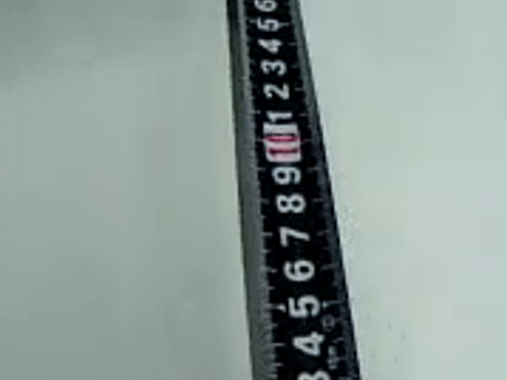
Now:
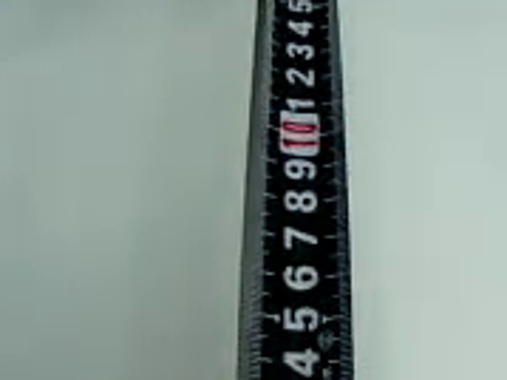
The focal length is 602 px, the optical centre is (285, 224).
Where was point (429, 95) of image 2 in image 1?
[390, 80]
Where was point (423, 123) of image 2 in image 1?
[388, 106]
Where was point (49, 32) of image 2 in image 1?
[32, 55]
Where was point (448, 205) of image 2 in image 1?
[418, 176]
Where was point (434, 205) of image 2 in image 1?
[406, 178]
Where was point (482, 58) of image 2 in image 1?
[435, 41]
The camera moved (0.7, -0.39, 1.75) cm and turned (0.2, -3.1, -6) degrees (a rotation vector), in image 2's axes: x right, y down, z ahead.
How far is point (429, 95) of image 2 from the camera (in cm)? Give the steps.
Same point in image 1: (390, 80)
Lens distortion: too large to triangulate
Estimated depth: about 17.7 cm
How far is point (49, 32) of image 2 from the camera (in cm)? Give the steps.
Same point in image 1: (32, 55)
Lens distortion: too large to triangulate
Estimated depth: about 19.8 cm
